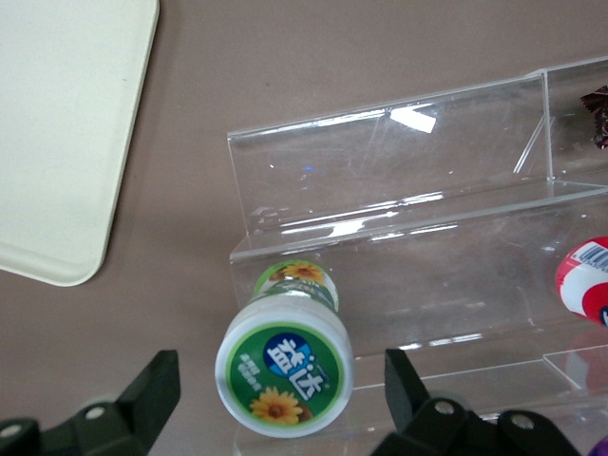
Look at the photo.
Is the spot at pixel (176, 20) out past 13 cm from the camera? yes
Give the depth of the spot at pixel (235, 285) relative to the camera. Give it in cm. 31 cm
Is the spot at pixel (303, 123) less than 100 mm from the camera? no
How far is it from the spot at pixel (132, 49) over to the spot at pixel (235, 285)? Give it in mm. 203 mm
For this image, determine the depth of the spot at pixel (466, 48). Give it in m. 0.28 m
